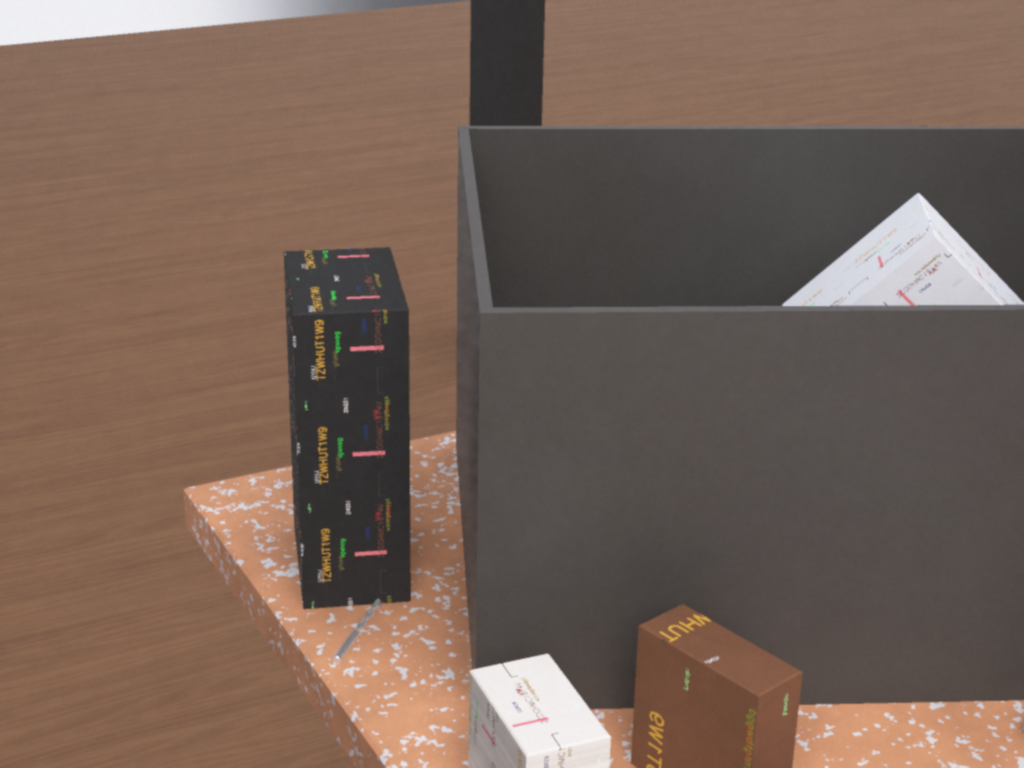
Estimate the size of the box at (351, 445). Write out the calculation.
Physical size: about 19.9 cm
Opposite edges: (344, 249), (358, 604)
Size in pixels = sqrt((358 - 344)^2 + (604 - 249)^2) = 355 px
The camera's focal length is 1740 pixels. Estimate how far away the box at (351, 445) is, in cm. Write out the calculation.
Distance = focal length * physical size / size in pixels = 1740 * 19.9 / 355 = 97.5 cm
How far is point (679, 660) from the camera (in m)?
0.800
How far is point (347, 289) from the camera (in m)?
0.928
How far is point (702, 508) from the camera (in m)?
0.845
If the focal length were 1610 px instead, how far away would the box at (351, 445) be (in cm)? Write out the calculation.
Distance = focal length * physical size / size in pixels = 1610 * 19.9 / 355 = 90.3 cm
